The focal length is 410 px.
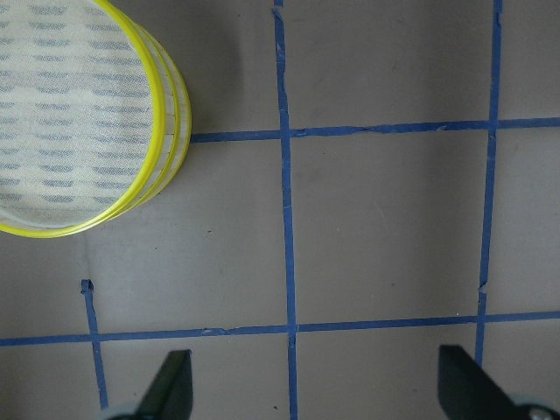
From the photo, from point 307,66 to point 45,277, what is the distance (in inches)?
15.58

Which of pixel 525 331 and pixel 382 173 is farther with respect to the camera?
pixel 525 331

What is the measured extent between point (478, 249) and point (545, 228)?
84 millimetres

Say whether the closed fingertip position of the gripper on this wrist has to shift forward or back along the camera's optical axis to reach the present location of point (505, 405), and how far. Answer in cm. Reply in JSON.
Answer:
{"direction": "back", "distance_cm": 5.0}

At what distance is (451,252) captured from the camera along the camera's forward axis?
0.491m

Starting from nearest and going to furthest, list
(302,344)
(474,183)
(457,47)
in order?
(457,47) → (474,183) → (302,344)

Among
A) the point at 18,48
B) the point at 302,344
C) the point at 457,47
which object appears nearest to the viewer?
the point at 18,48

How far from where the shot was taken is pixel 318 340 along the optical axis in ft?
1.676

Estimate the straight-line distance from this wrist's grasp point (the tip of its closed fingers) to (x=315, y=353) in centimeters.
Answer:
37.6

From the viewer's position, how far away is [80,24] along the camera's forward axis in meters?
0.353

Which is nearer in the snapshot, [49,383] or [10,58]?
[10,58]

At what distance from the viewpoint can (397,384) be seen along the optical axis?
525mm

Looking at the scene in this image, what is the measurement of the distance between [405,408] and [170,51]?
52.4 centimetres

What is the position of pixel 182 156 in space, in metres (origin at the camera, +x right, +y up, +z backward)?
(-0.109, 0.059, -0.446)

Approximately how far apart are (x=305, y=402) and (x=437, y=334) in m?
0.190

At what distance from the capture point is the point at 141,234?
1.577ft

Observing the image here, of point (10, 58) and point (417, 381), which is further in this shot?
point (417, 381)

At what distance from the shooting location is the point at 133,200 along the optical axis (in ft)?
1.199

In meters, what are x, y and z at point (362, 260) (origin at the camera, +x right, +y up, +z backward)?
(0.097, -0.061, -0.491)

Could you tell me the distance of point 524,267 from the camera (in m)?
0.496

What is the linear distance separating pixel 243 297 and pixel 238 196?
4.92 inches

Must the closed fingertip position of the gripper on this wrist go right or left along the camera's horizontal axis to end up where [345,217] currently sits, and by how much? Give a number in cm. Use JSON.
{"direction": "right", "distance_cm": 6.3}

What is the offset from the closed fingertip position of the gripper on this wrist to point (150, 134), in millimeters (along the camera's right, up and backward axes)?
(-132, 127, -212)

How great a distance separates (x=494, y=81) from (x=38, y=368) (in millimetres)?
646

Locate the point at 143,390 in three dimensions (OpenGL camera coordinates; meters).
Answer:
(-0.178, -0.232, -0.521)

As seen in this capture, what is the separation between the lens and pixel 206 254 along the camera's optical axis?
0.487 meters

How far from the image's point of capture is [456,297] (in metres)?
0.502
